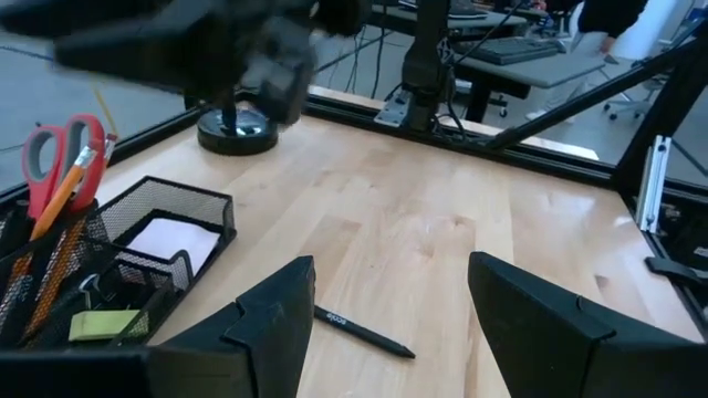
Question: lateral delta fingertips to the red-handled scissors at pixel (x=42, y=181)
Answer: Left 0.244 m.

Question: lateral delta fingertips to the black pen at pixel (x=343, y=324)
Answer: Left 0.023 m.

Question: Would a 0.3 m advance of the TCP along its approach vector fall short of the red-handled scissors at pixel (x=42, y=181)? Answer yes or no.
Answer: No.

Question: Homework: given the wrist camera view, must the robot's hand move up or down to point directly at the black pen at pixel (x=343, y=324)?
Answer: Down.

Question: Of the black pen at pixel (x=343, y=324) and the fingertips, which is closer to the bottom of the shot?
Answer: The black pen at pixel (x=343, y=324).

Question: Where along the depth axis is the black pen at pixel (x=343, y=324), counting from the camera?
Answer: 0.316 m.

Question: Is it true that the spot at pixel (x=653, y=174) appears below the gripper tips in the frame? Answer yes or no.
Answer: No.

